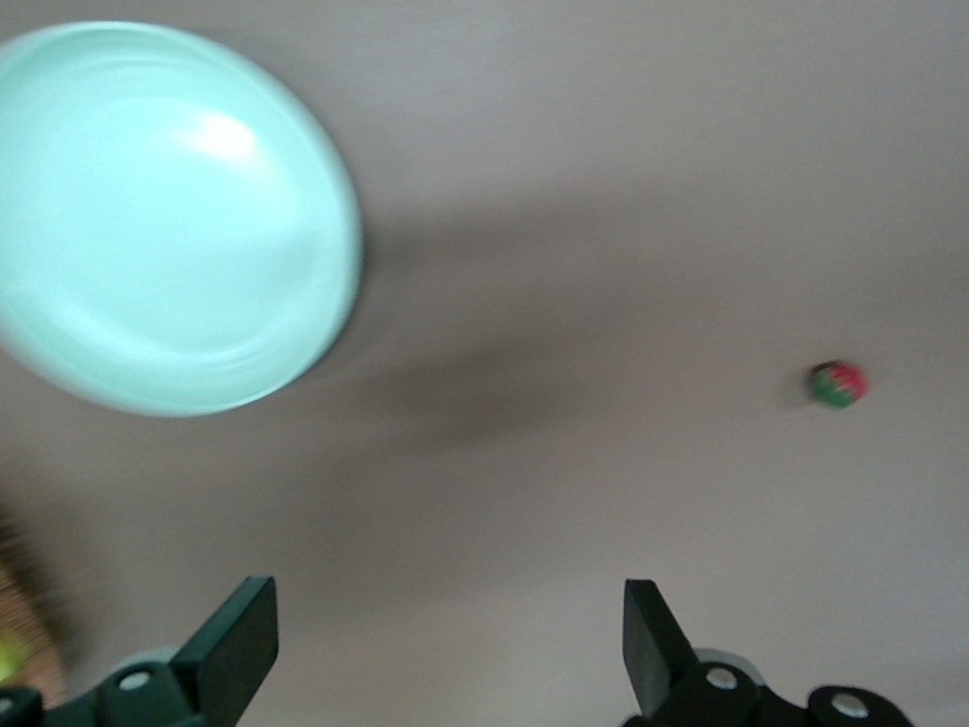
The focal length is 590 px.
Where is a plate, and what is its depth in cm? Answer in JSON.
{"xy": [167, 212], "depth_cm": 31.6}
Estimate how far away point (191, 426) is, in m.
0.36
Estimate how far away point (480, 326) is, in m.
0.36
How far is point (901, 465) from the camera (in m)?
0.43
